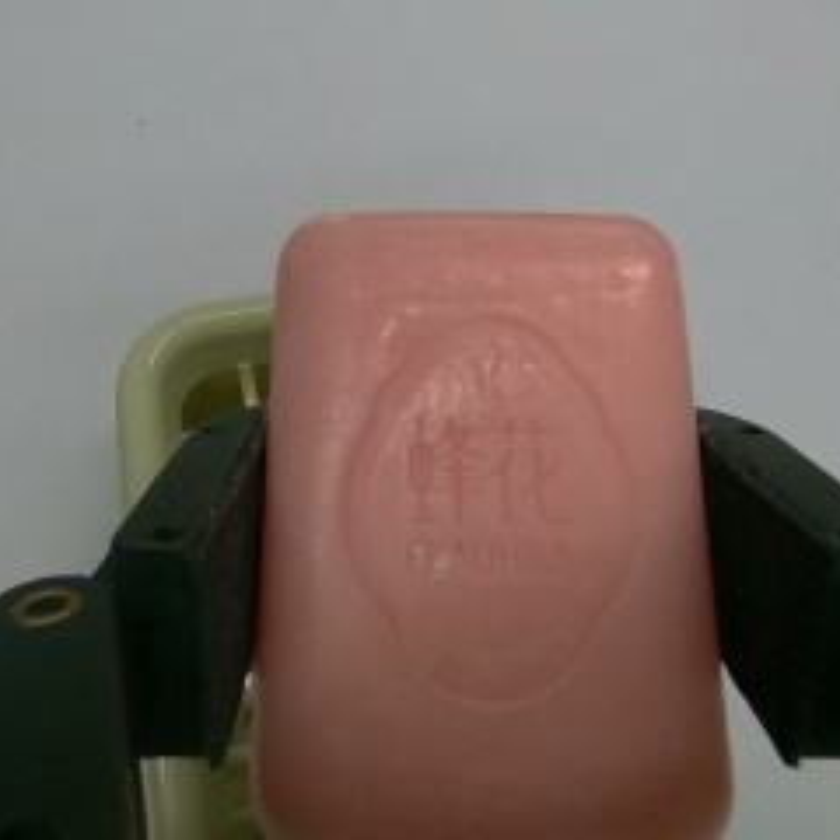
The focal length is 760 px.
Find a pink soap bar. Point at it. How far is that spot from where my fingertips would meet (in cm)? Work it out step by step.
Where the fingertips would meet: pixel (457, 470), depth ≈ 11.4 cm
Pink soap bar: pixel (491, 673), depth ≈ 7.0 cm
Ahead = object depth - fingertip depth = 7.0 - 11.4 = -4.4 cm
Right of the fingertips ≈ 0.0 cm
Down from the fingertips ≈ 1.6 cm
Total distance = √(ahead² + right² + down²) = √((-4.4)² + 0.0² + 1.6²) = 4.7 cm
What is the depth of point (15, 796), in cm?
4.6
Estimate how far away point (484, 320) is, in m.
0.079
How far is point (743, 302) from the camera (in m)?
0.206
